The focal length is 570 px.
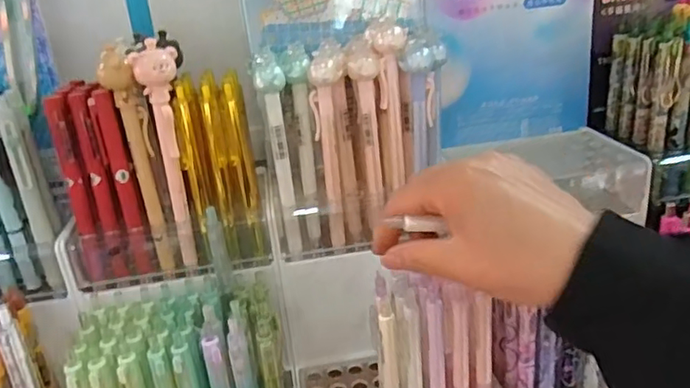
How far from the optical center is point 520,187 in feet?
0.919

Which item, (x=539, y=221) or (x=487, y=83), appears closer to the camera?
(x=539, y=221)

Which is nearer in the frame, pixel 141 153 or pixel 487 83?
pixel 141 153

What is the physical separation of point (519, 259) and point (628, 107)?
0.849 feet

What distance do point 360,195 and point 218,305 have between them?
0.427 feet

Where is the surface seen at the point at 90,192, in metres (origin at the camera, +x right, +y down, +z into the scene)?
(-0.169, -0.001, 0.377)

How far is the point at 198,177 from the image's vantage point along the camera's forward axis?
1.263ft

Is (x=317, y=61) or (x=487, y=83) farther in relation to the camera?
(x=487, y=83)

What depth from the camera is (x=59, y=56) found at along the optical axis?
457 millimetres

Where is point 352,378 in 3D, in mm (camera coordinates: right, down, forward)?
(5, 138, 423)

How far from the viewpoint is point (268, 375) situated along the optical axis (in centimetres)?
34.5

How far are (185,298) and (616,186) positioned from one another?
13.36 inches

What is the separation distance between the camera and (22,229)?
38.0 centimetres

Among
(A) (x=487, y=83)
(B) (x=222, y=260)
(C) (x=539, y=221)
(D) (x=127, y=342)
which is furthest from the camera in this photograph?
(A) (x=487, y=83)

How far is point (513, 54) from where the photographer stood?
460 mm

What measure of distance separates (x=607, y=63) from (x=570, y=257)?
0.914 ft

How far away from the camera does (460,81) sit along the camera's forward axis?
46.2 centimetres

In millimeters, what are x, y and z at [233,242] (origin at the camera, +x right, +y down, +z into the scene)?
(-80, 34, 405)

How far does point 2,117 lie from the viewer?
348mm

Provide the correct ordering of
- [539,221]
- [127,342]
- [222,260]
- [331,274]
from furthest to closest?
[331,274], [222,260], [127,342], [539,221]

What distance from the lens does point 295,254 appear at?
16.28 inches
